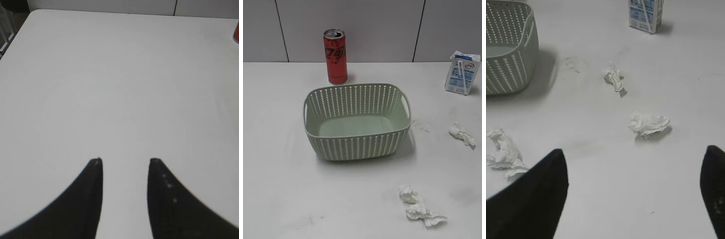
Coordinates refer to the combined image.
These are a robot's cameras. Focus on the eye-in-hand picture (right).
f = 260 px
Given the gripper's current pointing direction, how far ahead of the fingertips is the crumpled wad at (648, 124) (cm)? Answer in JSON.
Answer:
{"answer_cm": 23.3}
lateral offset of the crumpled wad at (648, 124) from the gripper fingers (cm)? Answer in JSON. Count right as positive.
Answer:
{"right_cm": 2.3}
